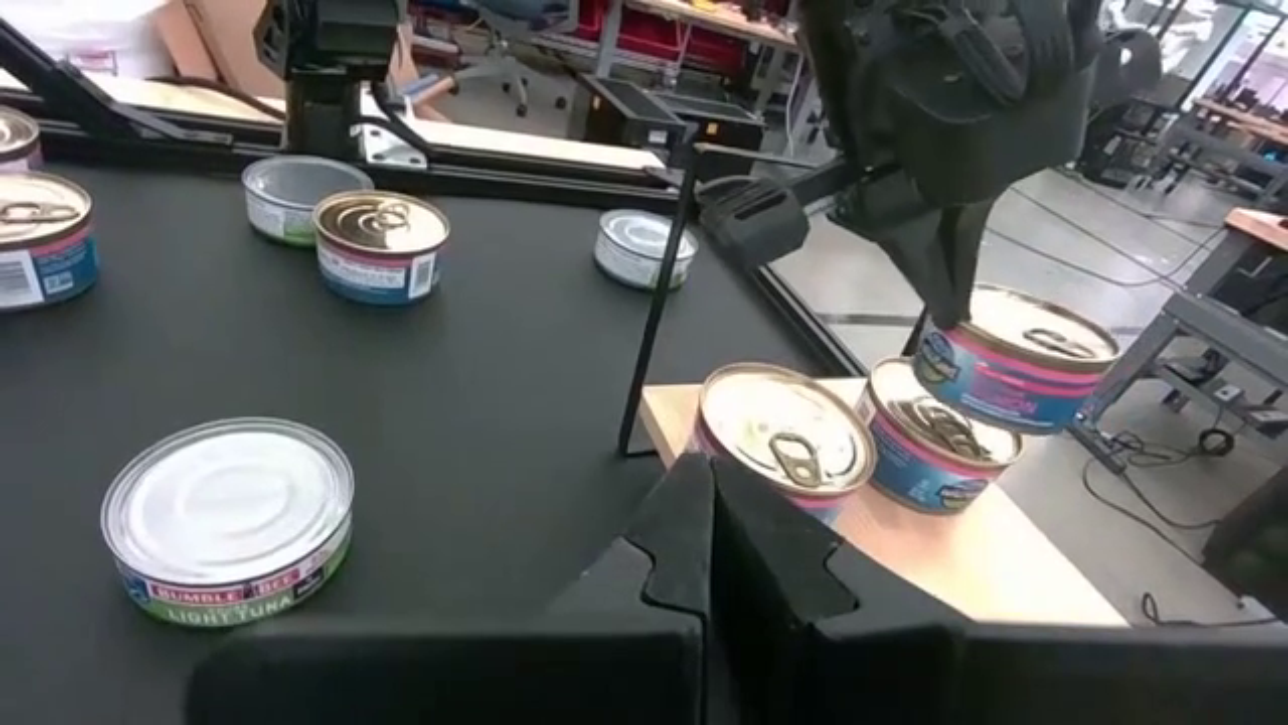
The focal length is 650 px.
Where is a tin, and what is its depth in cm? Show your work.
Pixel: (1027, 353)
Edges: (948, 328), (1085, 396)
Span in pixels = sqrt((1085 - 948)**2 + (396 - 328)**2) = 153 px
True span ~ 6.9 cm
Depth = focal length * true span / span in pixels = 650 * 6.9 / 153 = 29.3 cm
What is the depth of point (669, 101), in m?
2.495
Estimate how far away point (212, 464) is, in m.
0.265
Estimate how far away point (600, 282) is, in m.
0.541
